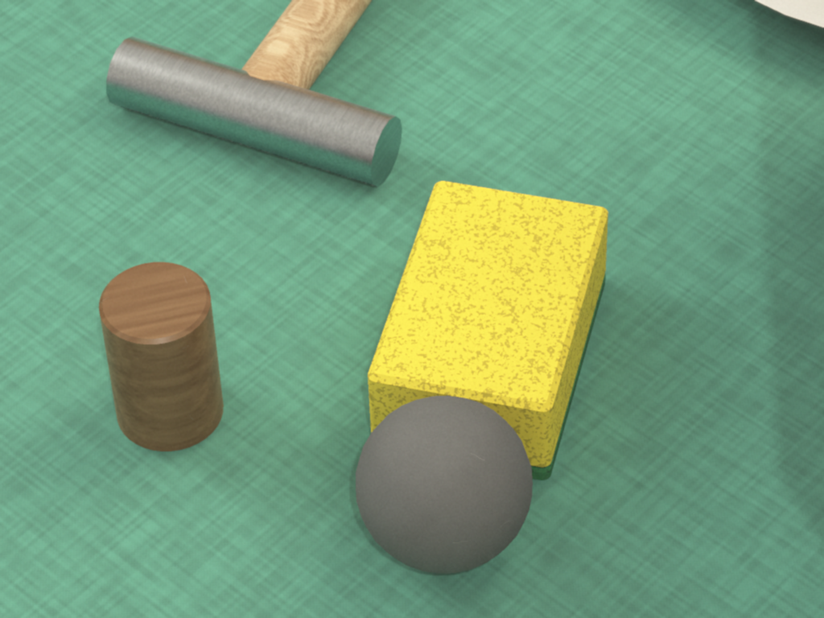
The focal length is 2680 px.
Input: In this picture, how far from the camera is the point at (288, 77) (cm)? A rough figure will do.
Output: 100 centimeters
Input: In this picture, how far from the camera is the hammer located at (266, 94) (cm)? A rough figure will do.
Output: 98 centimeters
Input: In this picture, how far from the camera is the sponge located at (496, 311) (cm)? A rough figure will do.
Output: 89 centimeters
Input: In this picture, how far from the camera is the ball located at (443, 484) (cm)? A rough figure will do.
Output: 83 centimeters
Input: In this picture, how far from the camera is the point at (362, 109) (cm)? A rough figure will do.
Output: 98 centimeters
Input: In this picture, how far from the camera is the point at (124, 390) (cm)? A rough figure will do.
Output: 89 centimeters
